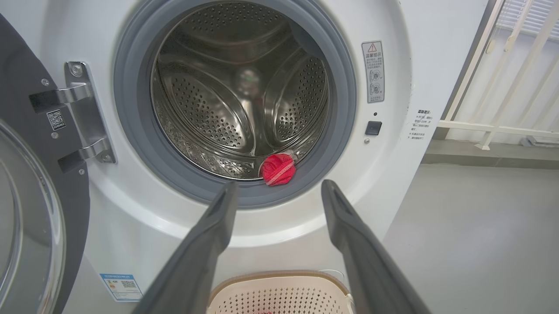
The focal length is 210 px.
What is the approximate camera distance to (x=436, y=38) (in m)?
0.264

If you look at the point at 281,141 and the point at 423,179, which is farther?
the point at 423,179

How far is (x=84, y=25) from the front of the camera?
23.4 centimetres

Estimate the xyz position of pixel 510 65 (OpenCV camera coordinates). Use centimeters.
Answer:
(139.8, -63.4, 120.4)

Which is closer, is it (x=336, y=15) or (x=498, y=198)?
(x=336, y=15)

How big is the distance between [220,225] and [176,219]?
36.3 centimetres

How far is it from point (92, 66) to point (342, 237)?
0.354 meters

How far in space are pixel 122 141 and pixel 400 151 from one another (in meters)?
0.434

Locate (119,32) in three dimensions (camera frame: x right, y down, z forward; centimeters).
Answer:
(-19.3, -16.4, 24.4)

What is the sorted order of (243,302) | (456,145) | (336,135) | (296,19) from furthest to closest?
(456,145) > (243,302) > (336,135) > (296,19)

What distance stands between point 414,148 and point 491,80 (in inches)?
59.83

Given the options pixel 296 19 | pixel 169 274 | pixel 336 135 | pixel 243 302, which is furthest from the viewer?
pixel 243 302

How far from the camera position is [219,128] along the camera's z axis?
69.9cm

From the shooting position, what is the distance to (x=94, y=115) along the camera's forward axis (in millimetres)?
282

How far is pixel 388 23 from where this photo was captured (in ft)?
0.860

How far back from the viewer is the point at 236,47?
553mm

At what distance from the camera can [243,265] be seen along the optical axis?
450 millimetres

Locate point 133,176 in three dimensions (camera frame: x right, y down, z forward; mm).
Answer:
(-238, 12, 342)

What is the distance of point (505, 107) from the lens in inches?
51.30

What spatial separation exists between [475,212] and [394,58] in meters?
1.081

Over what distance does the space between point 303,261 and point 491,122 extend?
1.754 m

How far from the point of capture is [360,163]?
1.226 ft
